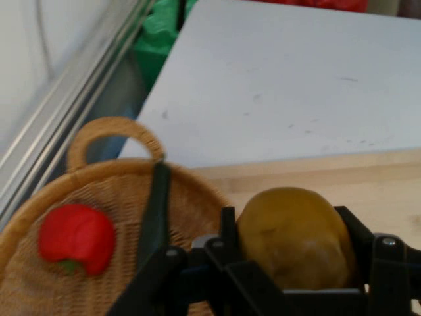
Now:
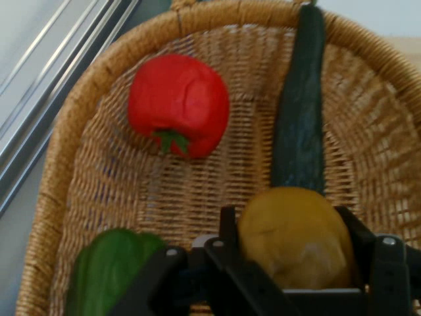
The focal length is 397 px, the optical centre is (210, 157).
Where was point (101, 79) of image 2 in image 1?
[19, 227]
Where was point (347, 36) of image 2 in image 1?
[189, 178]
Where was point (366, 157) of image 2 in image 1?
hidden
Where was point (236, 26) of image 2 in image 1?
[119, 175]
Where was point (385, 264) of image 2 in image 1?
on the gripper
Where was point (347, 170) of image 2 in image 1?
hidden
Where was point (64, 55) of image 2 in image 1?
[5, 199]
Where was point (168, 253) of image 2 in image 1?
on the gripper
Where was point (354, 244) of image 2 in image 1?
on the gripper
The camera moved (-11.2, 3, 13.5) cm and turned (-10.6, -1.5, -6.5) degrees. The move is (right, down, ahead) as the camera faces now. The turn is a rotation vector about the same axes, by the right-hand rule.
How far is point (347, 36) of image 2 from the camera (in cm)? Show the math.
Same point in image 1: (189, 178)
Lens distortion: small
Corrected for the turn = (189, 178) rotated by (10.6, 1.5, 6.5) degrees = (201, 102)
Shift in x = 201 - 347 = -146 px
Pixels from centre = 201 - 210 = -9 px
Depth = (focal length * move right - pixels from centre * move ahead) / shift = (397 * (-11.2) - (-9) * 13.5) / (-146) = (-4446.4 - (-121.5)) / (-146) = -4324.9 / (-146) = 29.6 cm
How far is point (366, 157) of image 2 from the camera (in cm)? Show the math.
Same point in image 1: hidden, so can't triangulate
Estimated depth: about 31.8 cm
